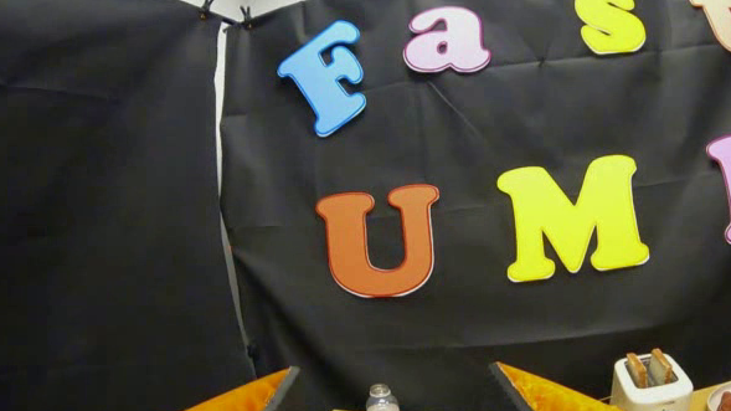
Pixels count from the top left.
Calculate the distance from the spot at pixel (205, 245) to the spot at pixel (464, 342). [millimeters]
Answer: 728 mm
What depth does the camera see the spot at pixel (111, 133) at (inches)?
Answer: 32 in
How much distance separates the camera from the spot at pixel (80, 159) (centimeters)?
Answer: 73 cm
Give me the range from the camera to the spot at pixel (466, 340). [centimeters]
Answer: 81 cm
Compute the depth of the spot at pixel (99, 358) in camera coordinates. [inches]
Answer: 28 in
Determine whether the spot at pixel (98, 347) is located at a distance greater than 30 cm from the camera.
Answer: yes
